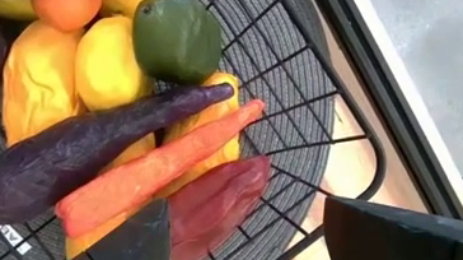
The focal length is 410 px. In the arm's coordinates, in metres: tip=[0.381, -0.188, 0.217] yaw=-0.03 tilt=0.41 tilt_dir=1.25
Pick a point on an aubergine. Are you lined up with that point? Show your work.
Aubergine: at (89, 143)
Spot straight below the gripper: (196, 179)
Offset right in the picture ≈ -0.064 m
Offset up in the picture ≈ 0.022 m
Picture right, in the arm's axes = (cos(yaw), sin(yaw)) = (cos(-0.03), sin(-0.03)) = (1.000, -0.030)
Picture up, in the arm's axes = (-sin(yaw), cos(yaw)) = (0.030, 1.000)
Move = offset right * picture right + offset up * picture up = -0.064 * (1.000, -0.030) + 0.022 * (0.030, 1.000) = (-0.063, 0.024) m
Goal = tip + move = (0.381, -0.188) + (-0.063, 0.024) = (0.318, -0.164) m
Distance to move = sqrt((-0.063)^2 + 0.024^2) = 0.067 m
Lined up (within 0.02 m)? 0.067 >= 0.02, so no
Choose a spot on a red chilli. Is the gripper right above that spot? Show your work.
Red chilli: at (223, 200)
Spot straight below the gripper: (196, 179)
Offset right in the picture ≈ 0.016 m
Offset up in the picture ≈ -0.013 m
Picture right, in the arm's axes = (cos(yaw), sin(yaw)) = (cos(-0.03), sin(-0.03)) = (1.000, -0.030)
Picture up, in the arm's axes = (-sin(yaw), cos(yaw)) = (0.030, 1.000)
Move = offset right * picture right + offset up * picture up = 0.016 * (1.000, -0.030) + (-0.013) * (0.030, 1.000) = (0.016, -0.013) m
Goal = tip + move = (0.381, -0.188) + (0.016, -0.013) = (0.397, -0.201) m
Distance to move = sqrt(0.016^2 + (-0.013)^2) = 0.021 m
Lined up (within 0.02 m)? 0.021 >= 0.02, so no
